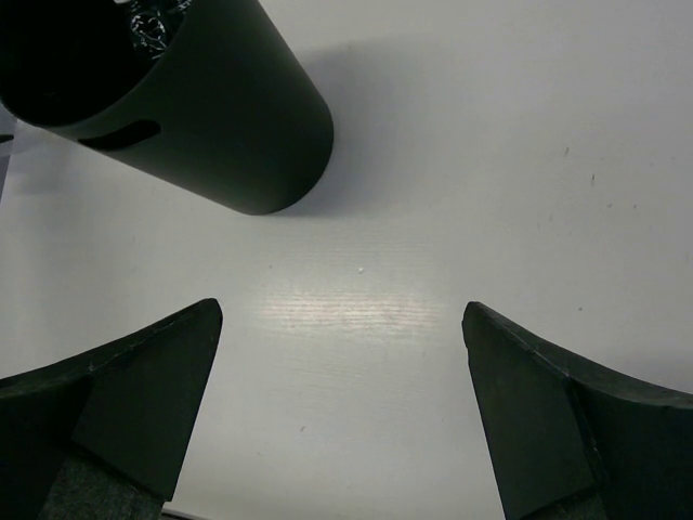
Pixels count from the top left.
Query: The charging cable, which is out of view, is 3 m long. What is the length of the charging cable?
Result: The charging cable is 3 m long.
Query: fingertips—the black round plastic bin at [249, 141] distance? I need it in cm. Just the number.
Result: 25.6
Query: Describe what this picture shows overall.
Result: A camera on a gripper looks down at a pale surface with faint wood grain and a few small dark marks. A dark container stands near the upper left, with some shiny dark material inside. The gripper's two dark fingers reach in from the lower left and lower right.
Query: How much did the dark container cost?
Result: The photo doesn't show what the container cost, so I can't tell.
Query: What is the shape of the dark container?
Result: Round, like a cylinder
